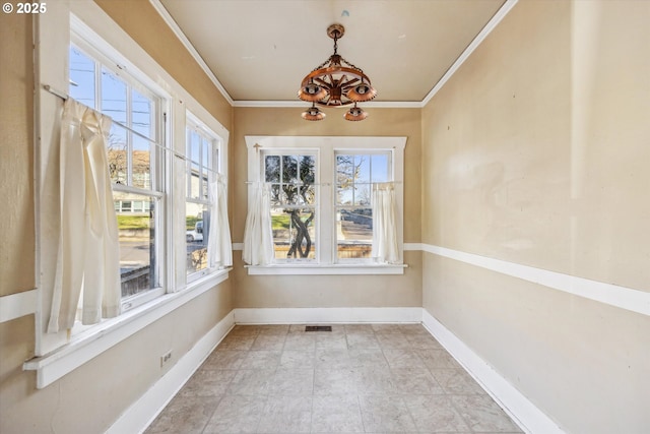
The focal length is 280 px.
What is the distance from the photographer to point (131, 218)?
1846 mm

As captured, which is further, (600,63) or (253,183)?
(253,183)

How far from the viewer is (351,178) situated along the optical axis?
377 centimetres

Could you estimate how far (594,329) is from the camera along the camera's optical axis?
4.53ft

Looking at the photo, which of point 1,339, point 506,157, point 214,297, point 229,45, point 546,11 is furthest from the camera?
point 214,297

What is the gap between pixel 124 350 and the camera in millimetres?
1646

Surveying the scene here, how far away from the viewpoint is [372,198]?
3.74 m

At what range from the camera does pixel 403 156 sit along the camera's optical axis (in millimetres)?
3713

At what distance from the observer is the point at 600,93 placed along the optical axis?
135 centimetres

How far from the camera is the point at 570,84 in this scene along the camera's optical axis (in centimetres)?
151

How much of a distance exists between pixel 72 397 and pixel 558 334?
2.54 m

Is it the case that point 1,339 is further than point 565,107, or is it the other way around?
point 565,107

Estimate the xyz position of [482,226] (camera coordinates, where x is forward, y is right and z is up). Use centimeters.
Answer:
(234, 133, -8)

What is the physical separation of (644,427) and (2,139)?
2825mm

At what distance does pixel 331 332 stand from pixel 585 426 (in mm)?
2308

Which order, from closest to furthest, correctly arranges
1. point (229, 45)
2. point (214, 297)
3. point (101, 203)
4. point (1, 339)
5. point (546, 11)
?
1. point (1, 339)
2. point (101, 203)
3. point (546, 11)
4. point (229, 45)
5. point (214, 297)

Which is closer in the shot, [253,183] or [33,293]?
[33,293]

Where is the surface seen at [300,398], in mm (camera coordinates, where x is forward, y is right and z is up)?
(2125, -190, -1388)

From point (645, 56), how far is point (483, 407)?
224 centimetres

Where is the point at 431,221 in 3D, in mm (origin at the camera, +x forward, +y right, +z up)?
(3434, 1310, -50)

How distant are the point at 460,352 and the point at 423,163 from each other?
225 cm

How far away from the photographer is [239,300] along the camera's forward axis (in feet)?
12.0

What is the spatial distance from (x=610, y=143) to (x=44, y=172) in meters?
2.53
